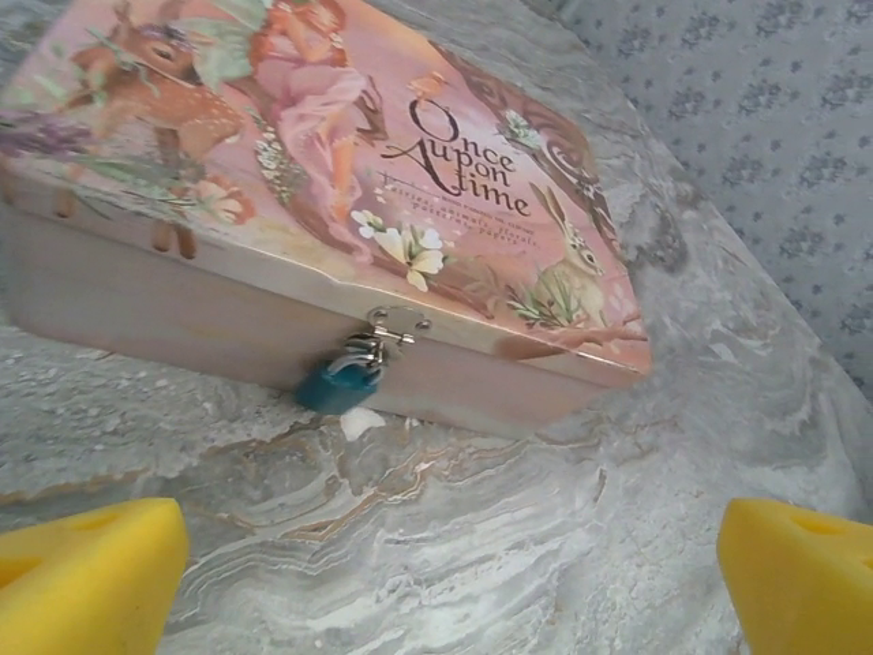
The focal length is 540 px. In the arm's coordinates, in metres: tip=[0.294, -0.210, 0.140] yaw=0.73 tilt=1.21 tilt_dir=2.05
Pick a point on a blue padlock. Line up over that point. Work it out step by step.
Blue padlock: at (338, 385)
Going straight down, the gripper lands at: (238, 631)
Offset right in the image: about 0.010 m
Offset up in the image: about 0.080 m
Image right, in the arm's axes = (cos(yaw), sin(yaw)) = (cos(0.73), sin(0.73)) = (0.745, 0.667)
Image up, in the arm's axes = (-sin(yaw), cos(yaw)) = (-0.667, 0.745)
Move = offset right * image right + offset up * image up = 0.010 * (0.745, 0.667) + 0.080 * (-0.667, 0.745) = (-0.046, 0.066) m
Goal = tip + move = (0.294, -0.210) + (-0.046, 0.066) = (0.248, -0.144) m
Length of the move = sqrt((-0.046)^2 + 0.066^2) = 0.080 m
Lined up already (within 0.02 m)? 0.080 >= 0.02, so no
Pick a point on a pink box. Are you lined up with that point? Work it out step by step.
Pink box: at (341, 123)
Going straight down, the gripper lands at: (238, 631)
Offset right in the image: about -0.024 m (measured parallel to the ground, though from here the point appears right of the landing spot)
Offset up in the image: about 0.157 m
Image right, in the arm's axes = (cos(yaw), sin(yaw)) = (cos(0.73), sin(0.73)) = (0.745, 0.667)
Image up, in the arm's axes = (-sin(yaw), cos(yaw)) = (-0.667, 0.745)
Move = offset right * image right + offset up * image up = -0.024 * (0.745, 0.667) + 0.157 * (-0.667, 0.745) = (-0.123, 0.101) m
Goal = tip + move = (0.294, -0.210) + (-0.123, 0.101) = (0.171, -0.109) m
Length of the move = sqrt((-0.123)^2 + 0.101^2) = 0.159 m
Lined up (within 0.02 m)? 0.159 >= 0.02, so no
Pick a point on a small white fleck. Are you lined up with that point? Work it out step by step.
Small white fleck: at (362, 423)
Going straight down, the gripper lands at: (238, 631)
Offset right in the image: about 0.035 m
Offset up in the image: about 0.087 m
Image right, in the arm's axes = (cos(yaw), sin(yaw)) = (cos(0.73), sin(0.73)) = (0.745, 0.667)
Image up, in the arm's axes = (-sin(yaw), cos(yaw)) = (-0.667, 0.745)
Move = offset right * image right + offset up * image up = 0.035 * (0.745, 0.667) + 0.087 * (-0.667, 0.745) = (-0.032, 0.088) m
Goal = tip + move = (0.294, -0.210) + (-0.032, 0.088) = (0.262, -0.122) m
Length of the move = sqrt((-0.032)^2 + 0.088^2) = 0.094 m
Lined up (within 0.02 m)? 0.094 >= 0.02, so no
